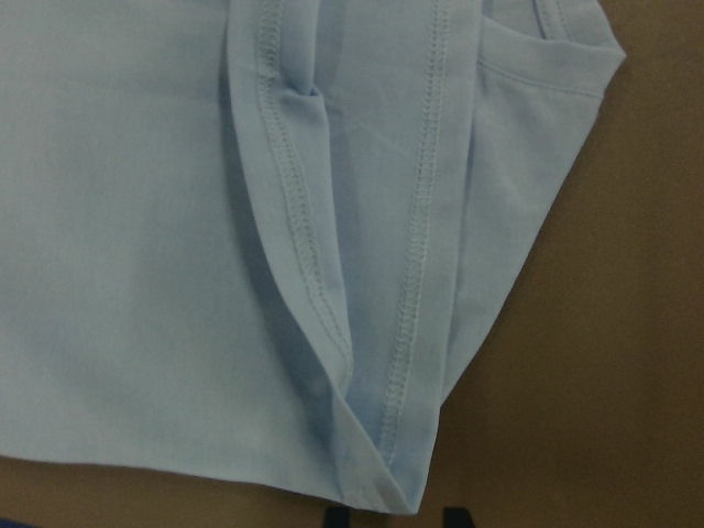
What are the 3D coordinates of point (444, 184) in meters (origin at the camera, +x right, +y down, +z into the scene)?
(0.035, -0.030, 0.196)

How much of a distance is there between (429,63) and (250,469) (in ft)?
0.555

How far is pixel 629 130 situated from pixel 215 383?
18.6 centimetres

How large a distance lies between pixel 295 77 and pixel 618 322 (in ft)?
0.509

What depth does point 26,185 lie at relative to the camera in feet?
0.648

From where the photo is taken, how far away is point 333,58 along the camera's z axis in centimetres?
20.1

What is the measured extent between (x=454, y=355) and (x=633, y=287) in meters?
0.072

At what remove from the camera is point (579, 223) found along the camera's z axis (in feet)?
0.637

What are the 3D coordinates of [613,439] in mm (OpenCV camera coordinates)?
(95, 65, 187)

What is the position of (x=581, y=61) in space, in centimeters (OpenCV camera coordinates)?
(9.0, -7.9, 20.0)

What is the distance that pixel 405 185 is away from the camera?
196 mm

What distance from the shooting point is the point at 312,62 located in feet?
0.658

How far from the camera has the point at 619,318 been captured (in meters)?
0.191

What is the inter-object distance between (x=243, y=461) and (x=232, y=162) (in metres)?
0.113

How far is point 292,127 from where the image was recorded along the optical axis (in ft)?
0.650

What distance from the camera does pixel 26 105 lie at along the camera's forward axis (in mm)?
201

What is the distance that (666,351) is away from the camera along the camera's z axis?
0.621 feet

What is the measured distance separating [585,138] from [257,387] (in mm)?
158
